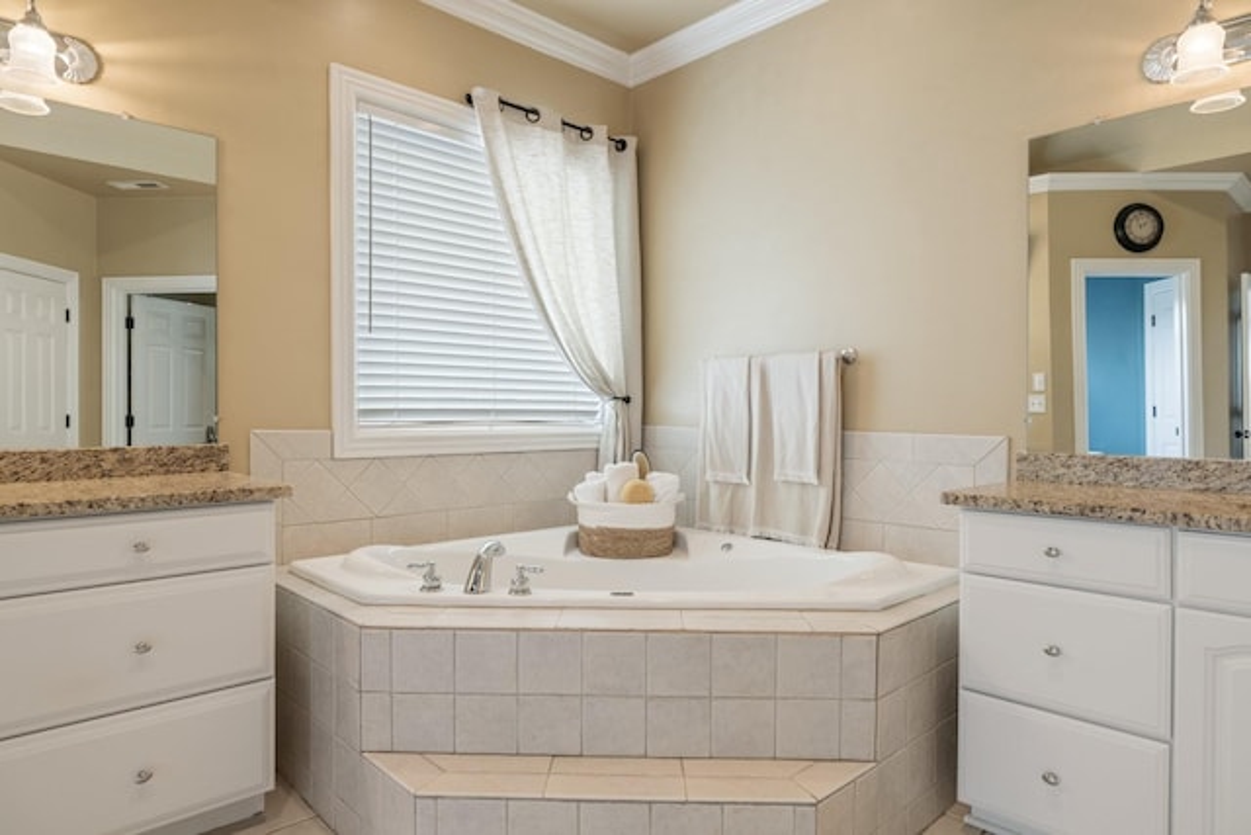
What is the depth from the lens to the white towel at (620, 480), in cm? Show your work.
Edges: (618, 462), (618, 501)
True size parallel to the image plane: about 15.3 cm
Apparent size = 501 - 462 = 39 px
Focal length: about 750 px
Depth = focal length * true size / apparent size = 750 * 15.3 / 39 = 294.2 cm
